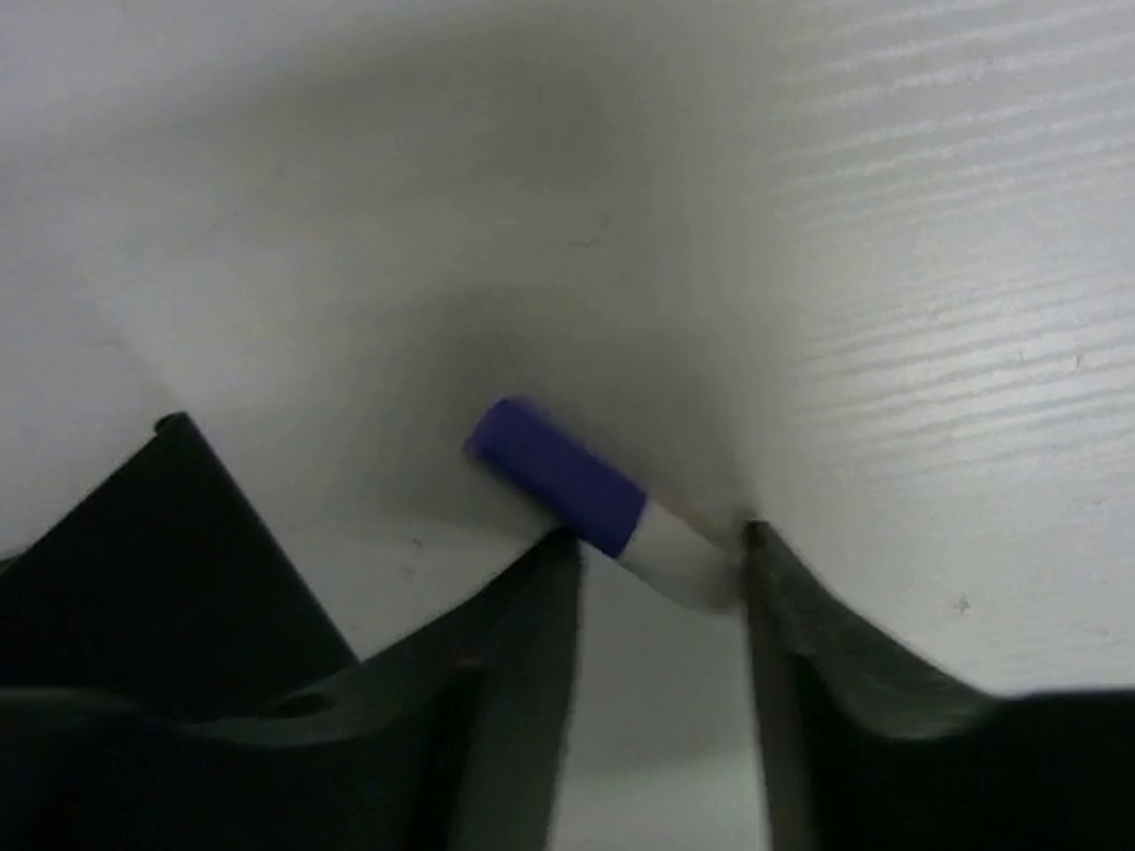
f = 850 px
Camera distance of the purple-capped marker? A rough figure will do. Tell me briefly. In this image, the depth of the purple-capped marker is roughly 0.14 meters.
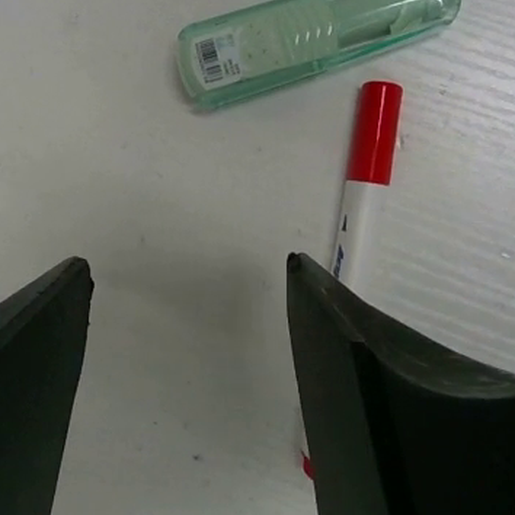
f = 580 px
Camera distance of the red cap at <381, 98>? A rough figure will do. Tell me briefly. In this image, the depth of the red cap at <381, 98> is roughly 0.17 meters.
